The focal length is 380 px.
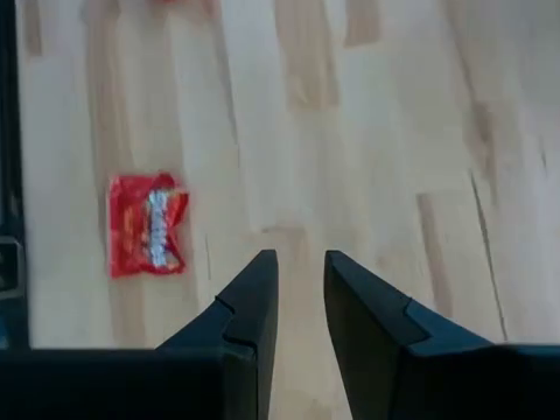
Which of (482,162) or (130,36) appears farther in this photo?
(130,36)

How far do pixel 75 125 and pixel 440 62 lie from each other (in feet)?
1.002

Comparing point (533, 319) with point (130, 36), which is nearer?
point (533, 319)

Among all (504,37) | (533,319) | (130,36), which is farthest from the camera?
(130,36)

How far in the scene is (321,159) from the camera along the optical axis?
30.1 centimetres

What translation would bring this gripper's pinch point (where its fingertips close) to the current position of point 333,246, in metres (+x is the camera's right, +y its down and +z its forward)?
(0.032, 0.010, 0.183)

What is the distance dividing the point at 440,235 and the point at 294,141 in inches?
5.21

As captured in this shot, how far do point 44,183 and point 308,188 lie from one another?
8.67 inches

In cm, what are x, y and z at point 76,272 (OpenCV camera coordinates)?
(-16.4, 5.0, 30.3)

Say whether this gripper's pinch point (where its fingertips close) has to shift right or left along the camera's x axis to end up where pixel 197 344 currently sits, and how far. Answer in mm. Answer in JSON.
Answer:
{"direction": "left", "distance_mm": 22}

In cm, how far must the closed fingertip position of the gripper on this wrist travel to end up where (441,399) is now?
6.0

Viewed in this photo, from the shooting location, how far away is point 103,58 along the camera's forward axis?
1.062ft

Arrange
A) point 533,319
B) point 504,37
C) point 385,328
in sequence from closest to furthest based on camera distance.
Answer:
point 385,328, point 533,319, point 504,37

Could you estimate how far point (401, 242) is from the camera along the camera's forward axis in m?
0.289

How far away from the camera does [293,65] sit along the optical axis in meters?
0.311

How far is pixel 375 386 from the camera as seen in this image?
7.3 centimetres

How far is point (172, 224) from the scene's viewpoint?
0.288 meters

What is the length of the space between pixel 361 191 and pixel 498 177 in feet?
0.341

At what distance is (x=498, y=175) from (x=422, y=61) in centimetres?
10.7

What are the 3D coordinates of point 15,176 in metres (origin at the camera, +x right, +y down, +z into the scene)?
(-0.224, -0.028, 0.317)

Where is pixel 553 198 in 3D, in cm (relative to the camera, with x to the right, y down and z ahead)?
(20.4, -0.8, 28.5)

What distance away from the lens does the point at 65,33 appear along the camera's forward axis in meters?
0.329

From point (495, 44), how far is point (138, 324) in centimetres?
35.8

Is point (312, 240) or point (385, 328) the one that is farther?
point (312, 240)

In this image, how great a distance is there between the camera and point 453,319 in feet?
0.919

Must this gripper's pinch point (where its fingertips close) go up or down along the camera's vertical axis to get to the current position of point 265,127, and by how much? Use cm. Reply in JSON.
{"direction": "up", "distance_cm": 8.4}

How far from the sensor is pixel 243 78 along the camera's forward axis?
31.3cm
